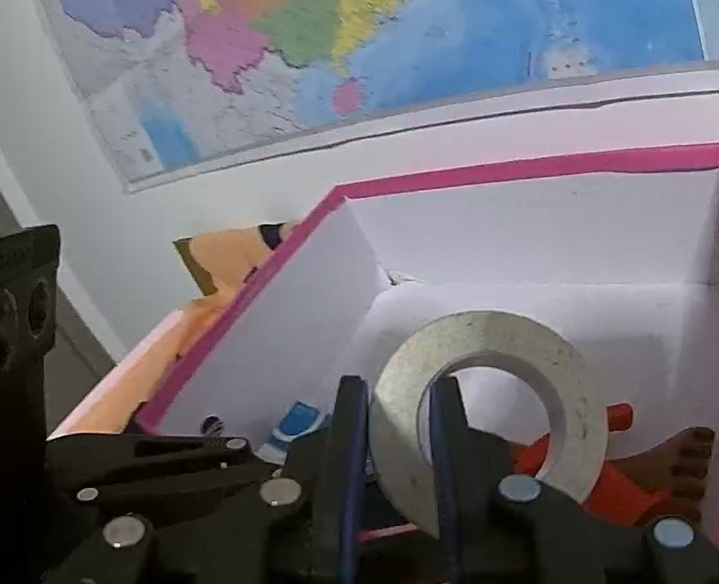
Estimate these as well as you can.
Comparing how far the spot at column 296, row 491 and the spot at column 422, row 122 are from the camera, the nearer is the spot at column 296, row 491.
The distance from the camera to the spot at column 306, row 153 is 47.0 cm.
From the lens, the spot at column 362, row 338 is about 41.1 cm away.
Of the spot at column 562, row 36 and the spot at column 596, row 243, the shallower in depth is the spot at column 562, row 36.
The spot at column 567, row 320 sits 32.3 cm from the camera.
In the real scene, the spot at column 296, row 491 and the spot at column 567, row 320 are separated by 28.2 cm, point to point.
